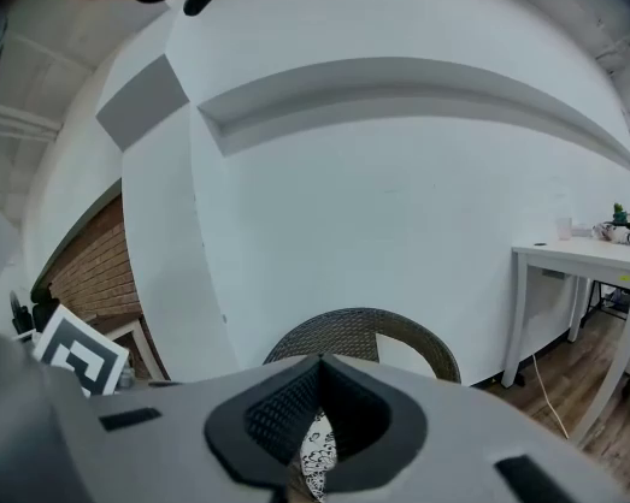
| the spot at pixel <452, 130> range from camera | 0.57 m |
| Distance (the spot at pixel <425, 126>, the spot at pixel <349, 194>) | 0.43 m |
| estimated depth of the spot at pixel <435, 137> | 0.58 m |
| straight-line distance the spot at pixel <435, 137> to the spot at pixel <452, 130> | 0.10 m |
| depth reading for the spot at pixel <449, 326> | 0.61 m |
